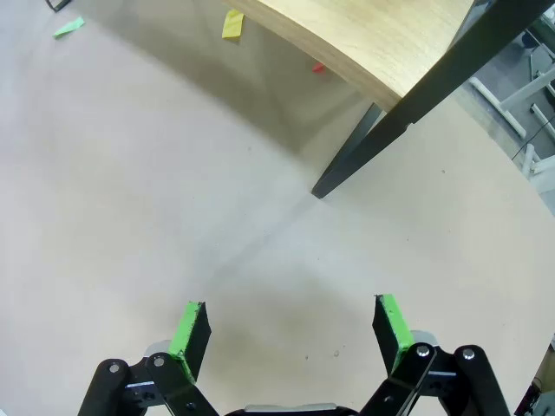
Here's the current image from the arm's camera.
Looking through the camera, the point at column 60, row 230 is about 233mm away.
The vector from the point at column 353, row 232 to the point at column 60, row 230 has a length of 263mm.
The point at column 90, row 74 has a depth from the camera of 257mm.
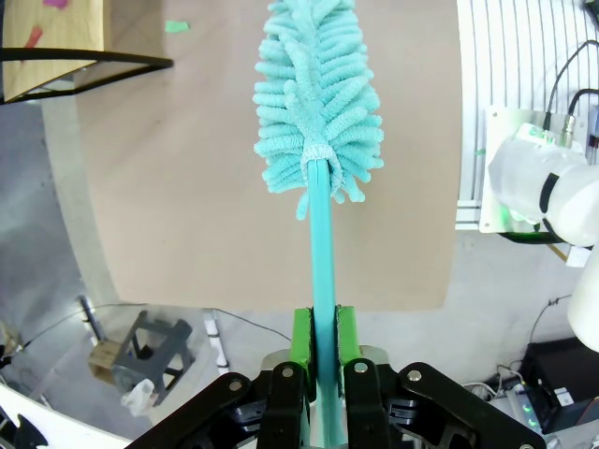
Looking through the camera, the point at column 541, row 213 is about 409mm away.
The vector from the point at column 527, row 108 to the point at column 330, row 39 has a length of 537mm.
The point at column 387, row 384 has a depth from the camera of 100mm.
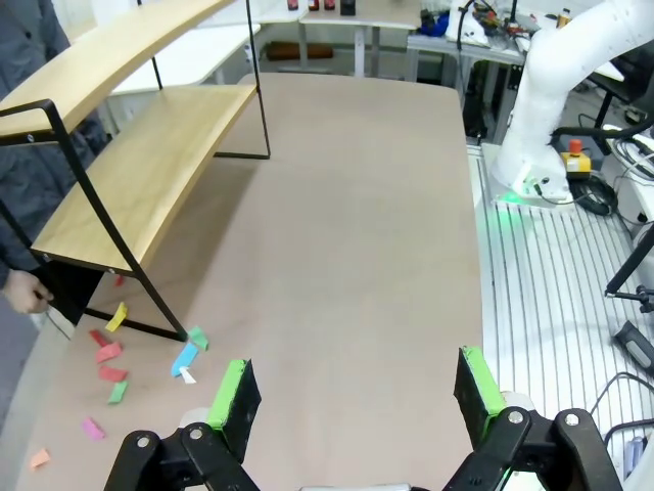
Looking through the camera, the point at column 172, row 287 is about 526mm away.
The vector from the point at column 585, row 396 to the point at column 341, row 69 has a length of 2801mm.
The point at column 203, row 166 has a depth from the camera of 463mm.
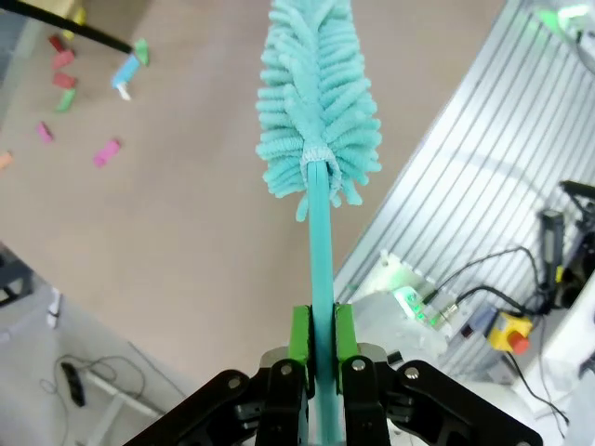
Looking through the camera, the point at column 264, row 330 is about 478mm away.
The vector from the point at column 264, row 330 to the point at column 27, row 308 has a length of 1839mm.
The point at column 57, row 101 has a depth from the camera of 384mm.
